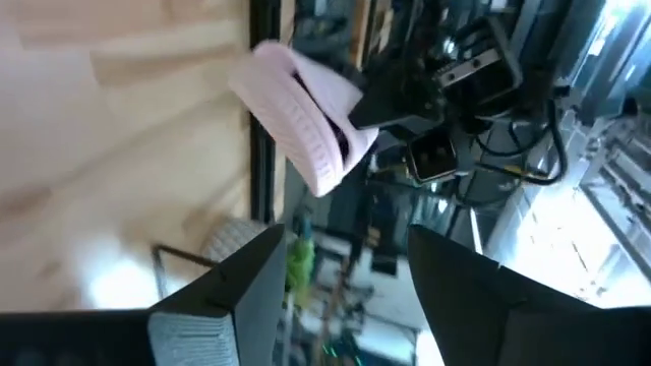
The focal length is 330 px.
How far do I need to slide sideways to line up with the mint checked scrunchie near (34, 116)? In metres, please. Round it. not in this picture
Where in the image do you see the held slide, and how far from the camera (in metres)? (296, 112), 0.22 m
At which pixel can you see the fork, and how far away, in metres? not in view
